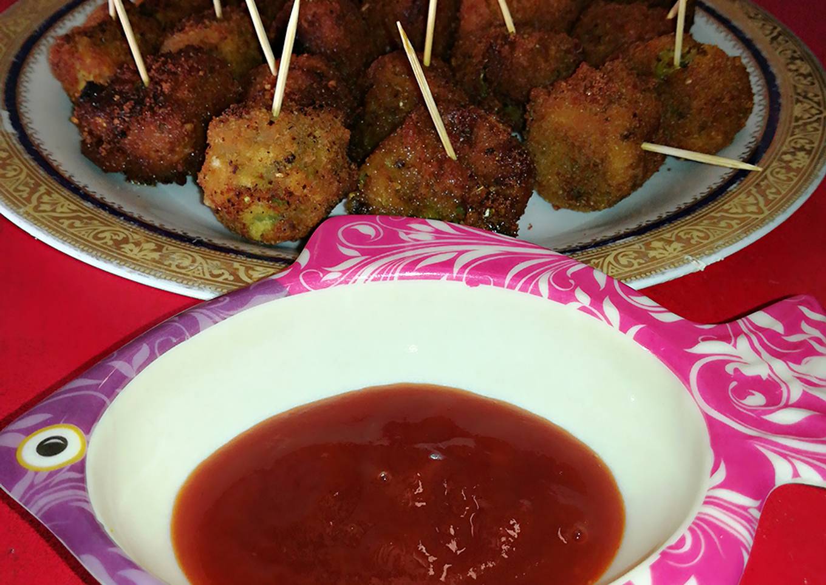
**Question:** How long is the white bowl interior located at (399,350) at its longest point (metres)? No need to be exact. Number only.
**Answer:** 0.12

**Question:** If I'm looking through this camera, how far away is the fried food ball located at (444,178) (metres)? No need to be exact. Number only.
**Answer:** 0.35

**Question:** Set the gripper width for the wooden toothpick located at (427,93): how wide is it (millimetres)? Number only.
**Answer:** 2

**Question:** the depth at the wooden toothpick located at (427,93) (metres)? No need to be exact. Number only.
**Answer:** 0.34

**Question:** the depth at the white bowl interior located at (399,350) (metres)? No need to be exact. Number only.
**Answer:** 0.28

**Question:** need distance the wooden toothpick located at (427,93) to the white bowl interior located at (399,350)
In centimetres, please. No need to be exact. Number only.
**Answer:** 9

